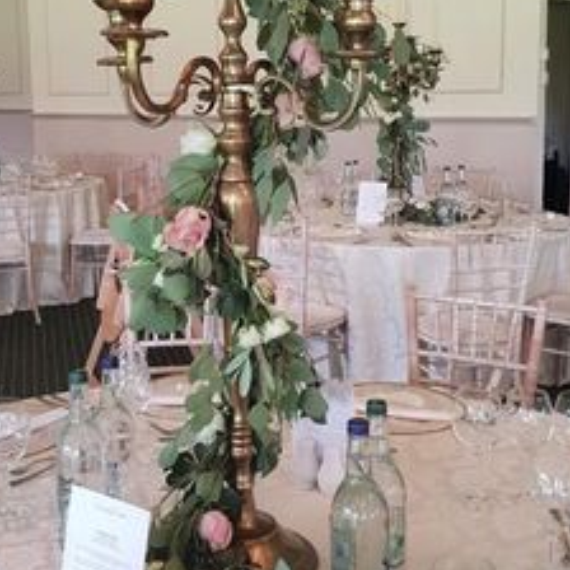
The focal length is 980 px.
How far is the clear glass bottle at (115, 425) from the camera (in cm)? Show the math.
Opposite edges: (116, 367), (116, 497)
Real span: about 20.6 cm
Apparent span = 497 - 367 = 130 px
Distance = focal length * real span / apparent span = 980 * 20.6 / 130 = 155.3 cm
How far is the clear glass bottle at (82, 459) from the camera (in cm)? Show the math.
Opposite edges: (80, 371), (60, 548)
Real span: about 26.2 cm
Apparent span = sqrt((80 - 60)^2 + (548 - 371)^2) = 178 px
Distance = focal length * real span / apparent span = 980 * 26.2 / 178 = 144.2 cm
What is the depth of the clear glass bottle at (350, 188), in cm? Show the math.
Opposite edges: (351, 159), (346, 217)
Real span: about 29.9 cm
Apparent span = sqrt((351 - 346)^2 + (217 - 159)^2) = 58 px
Distance = focal length * real span / apparent span = 980 * 29.9 / 58 = 505.2 cm
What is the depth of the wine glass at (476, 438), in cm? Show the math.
Opposite edges: (464, 390), (468, 499)
Real span: about 18.7 cm
Apparent span = sqrt((468 - 464)^2 + (499 - 390)^2) = 109 px
Distance = focal length * real span / apparent span = 980 * 18.7 / 109 = 168.1 cm
